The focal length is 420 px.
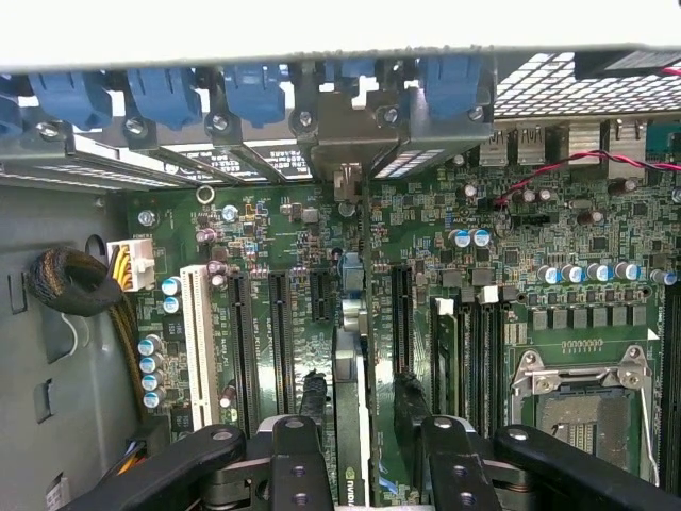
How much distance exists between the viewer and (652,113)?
172mm

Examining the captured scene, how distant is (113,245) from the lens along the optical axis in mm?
187

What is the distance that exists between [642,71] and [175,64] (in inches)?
3.42

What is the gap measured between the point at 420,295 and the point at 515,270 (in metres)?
0.050

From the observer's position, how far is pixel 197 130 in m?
0.100

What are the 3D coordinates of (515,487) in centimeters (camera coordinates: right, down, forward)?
(3.9, 5.0, 9.2)

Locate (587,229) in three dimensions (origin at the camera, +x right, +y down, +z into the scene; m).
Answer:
(0.127, -0.016, 0.213)

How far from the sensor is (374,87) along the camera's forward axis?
0.099m

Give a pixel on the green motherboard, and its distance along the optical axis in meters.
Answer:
[532,277], 0.214 meters

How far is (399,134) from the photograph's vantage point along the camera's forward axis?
0.101m

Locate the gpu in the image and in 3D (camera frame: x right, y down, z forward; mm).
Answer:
[351,427], at (4, 60, 151)

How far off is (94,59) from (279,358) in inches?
6.88

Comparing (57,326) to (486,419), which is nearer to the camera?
(57,326)

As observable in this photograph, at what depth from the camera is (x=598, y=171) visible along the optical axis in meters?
0.189

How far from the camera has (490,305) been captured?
21.0 centimetres

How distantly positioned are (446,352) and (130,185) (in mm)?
169

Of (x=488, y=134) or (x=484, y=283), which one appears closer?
(x=488, y=134)

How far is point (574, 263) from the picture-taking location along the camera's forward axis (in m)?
0.214

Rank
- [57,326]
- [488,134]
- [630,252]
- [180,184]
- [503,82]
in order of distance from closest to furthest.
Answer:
1. [488,134]
2. [503,82]
3. [57,326]
4. [180,184]
5. [630,252]
